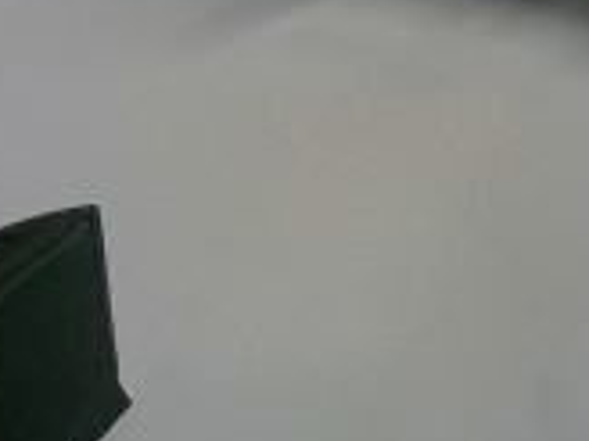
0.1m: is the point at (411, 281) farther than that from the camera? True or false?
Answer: True
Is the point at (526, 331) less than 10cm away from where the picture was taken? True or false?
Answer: False
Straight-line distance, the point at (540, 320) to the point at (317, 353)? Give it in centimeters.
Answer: 6.9
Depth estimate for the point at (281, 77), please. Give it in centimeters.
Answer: 33.7
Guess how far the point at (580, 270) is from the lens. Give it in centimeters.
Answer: 24.8
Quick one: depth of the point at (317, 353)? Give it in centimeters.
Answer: 21.5
